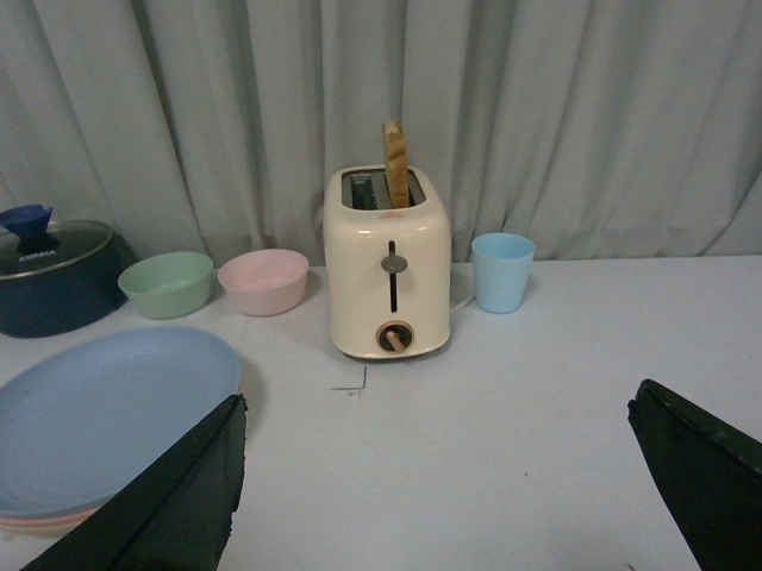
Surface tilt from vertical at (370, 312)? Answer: 2 deg.
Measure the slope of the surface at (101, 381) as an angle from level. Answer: 7 deg.
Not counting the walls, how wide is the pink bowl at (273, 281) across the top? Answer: 11.2 cm.
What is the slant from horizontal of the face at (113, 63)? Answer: 84 deg.
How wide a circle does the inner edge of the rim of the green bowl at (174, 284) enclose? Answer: 11.3 cm.
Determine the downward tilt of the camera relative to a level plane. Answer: 29 deg.
